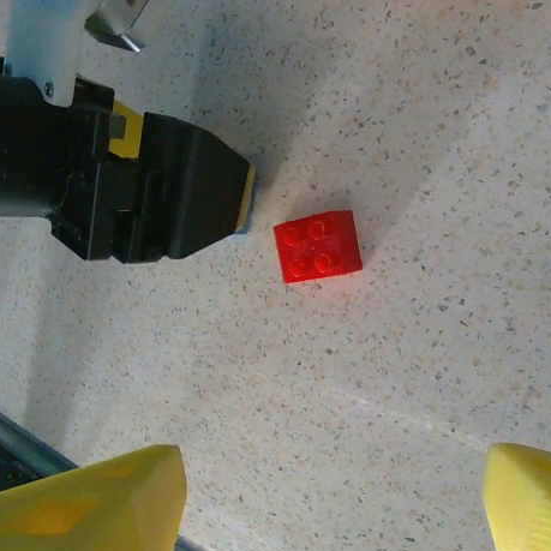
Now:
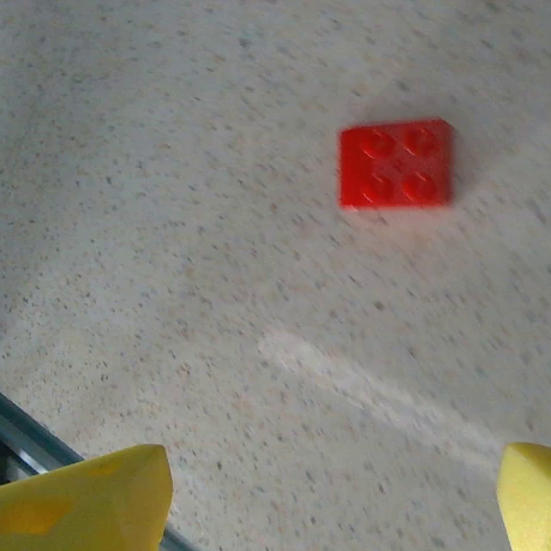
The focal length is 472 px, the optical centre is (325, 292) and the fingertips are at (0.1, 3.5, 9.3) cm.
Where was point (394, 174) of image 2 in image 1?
[307, 256]
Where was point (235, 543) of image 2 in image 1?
out of view
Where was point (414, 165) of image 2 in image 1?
[318, 247]
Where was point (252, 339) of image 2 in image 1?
[247, 391]
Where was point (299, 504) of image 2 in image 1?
[304, 522]
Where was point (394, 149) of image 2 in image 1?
[303, 238]
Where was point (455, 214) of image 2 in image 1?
[366, 273]
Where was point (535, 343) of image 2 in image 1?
[441, 364]
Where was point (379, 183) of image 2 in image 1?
[300, 263]
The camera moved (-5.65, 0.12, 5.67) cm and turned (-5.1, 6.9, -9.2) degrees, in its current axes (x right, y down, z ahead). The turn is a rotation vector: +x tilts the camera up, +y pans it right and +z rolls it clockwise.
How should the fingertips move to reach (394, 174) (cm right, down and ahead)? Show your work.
Same point in image 1: (307, 256)
Lens distortion: small
Corrected for the turn = (307, 256) rotated by (5.1, -6.9, 9.2) degrees = (259, 206)
Parallax in x = 259 - 394 = -135 px
Pixels from centre = 259 - 325 = -66 px
Depth = (focal length · move right - pixels from centre · move ahead) / parallax = (472 · (-5.65) - (-66) · 5.67) / (-135) = (-2666.8 - (-374.22)) / (-135) = -2292.58 / (-135) = 17.0 cm
Right of the camera = (x - centre x) · depth / focal length = (394 - 325) · 17.0 / 472 = 2.5 cm
Down from the camera = (y - centre y) · depth / focal length = (174 - 292) · 17.0 / 472 = -4.2 cm
From the fingertips = (right, down, depth) - fingertips = (2.5, -4.2, 17.0) - (0.1, 3.5, 9.3) = (2.4, -7.7, 7.7) cm
Is that point where the fingertips would close? no
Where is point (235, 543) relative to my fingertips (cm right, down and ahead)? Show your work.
Same point in image 1: out of view, so can't triangulate
Estimated depth ≈ 26.9 cm
Right of the camera = (x - centre x) · depth / focal length = (235 - 325) · 26.9 / 472 = -5.1 cm
Down from the camera = (y - centre y) · depth / focal length = (543 - 292) · 26.9 / 472 = 14.3 cm
From the fingertips = (right, down, depth) - fingertips = (-5.1, 14.3, 26.9) - (0.1, 3.5, 9.3) = (-5.2, 10.8, 17.6) cm
Is that point where the fingertips would close? no
